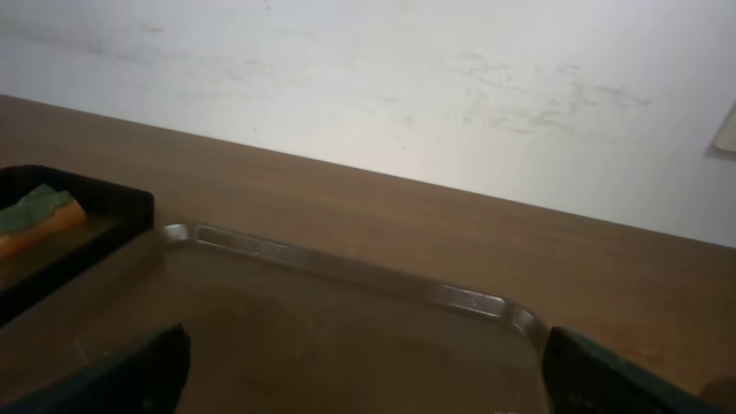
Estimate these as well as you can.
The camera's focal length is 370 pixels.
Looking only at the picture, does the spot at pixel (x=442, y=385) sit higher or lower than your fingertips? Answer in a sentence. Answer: In the picture, the spot at pixel (x=442, y=385) appears lower than the fingertips.
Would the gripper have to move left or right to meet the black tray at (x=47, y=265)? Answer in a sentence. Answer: To reach the black tray at (x=47, y=265), the hand has to go left.
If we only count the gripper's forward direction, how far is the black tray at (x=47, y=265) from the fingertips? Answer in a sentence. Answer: Ignoring sideways offset, the black tray at (x=47, y=265) is ahead of the fingertips along the gripper's axis by 7.0 inches.
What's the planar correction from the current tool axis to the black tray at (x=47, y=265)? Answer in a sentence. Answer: It's 10.1 inches to the left and 3.8 inches down in the gripper's frame.
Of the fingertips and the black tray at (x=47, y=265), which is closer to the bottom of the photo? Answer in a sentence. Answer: The fingertips are nearer the bottom of the photo than the black tray at (x=47, y=265).
